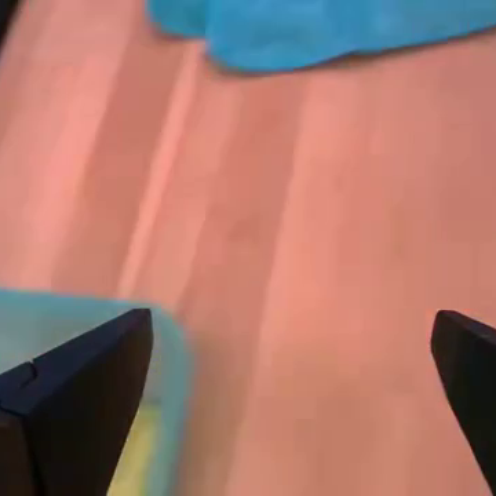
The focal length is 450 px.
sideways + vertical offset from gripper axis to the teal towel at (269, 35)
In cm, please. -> right: 0.1, up: 9.4
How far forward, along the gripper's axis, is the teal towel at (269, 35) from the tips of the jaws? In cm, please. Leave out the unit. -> 26.3
